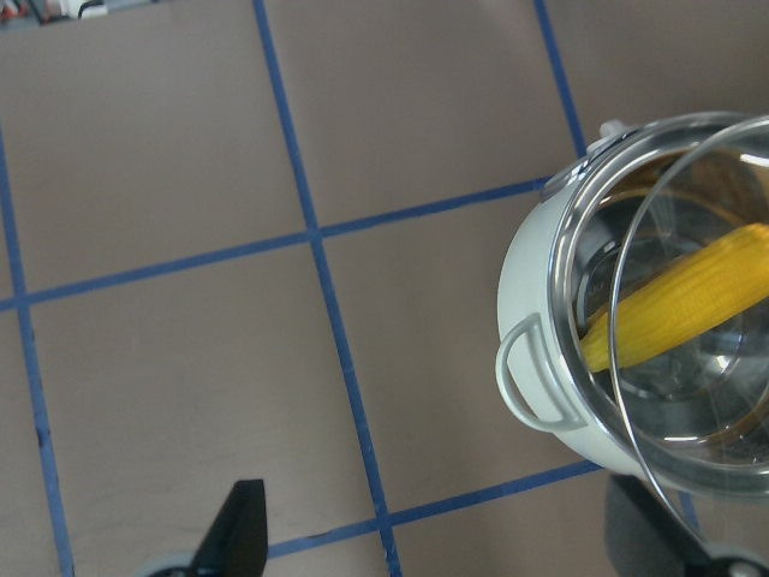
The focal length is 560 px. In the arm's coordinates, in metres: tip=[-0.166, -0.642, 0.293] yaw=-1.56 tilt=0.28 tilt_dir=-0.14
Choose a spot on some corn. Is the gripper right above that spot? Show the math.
Corn: at (716, 281)
Spot straight below the gripper: (389, 425)
Error right in the image ≈ 0.221 m
Error up in the image ≈ 0.098 m
Image right, in the arm's axes = (cos(yaw), sin(yaw)) = (cos(-1.56), sin(-1.56)) = (0.011, -1.000)
Image up, in the arm's axes = (-sin(yaw), cos(yaw)) = (1.000, 0.011)
Move = error right × image right + error up × image up = 0.221 × (0.011, -1.000) + 0.098 × (1.000, 0.011) = (0.100, -0.220) m
New position = tip + move = (-0.166, -0.642) + (0.100, -0.220) = (-0.066, -0.862) m
Length of the move = √(0.100² + (-0.220)²) = 0.242 m
Lined up (within 0.02 m)? 0.242 ≥ 0.02, so no
